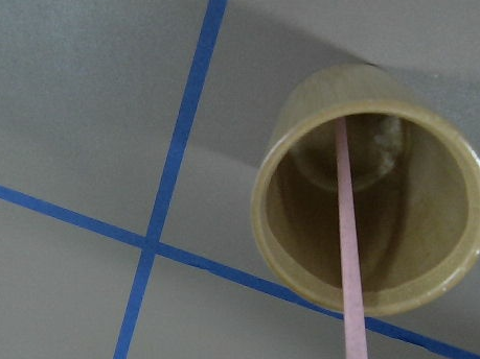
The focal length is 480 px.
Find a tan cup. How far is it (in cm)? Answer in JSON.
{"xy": [420, 186], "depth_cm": 22.5}
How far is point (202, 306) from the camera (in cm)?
34.6
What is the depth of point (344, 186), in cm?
21.2
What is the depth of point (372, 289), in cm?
18.8
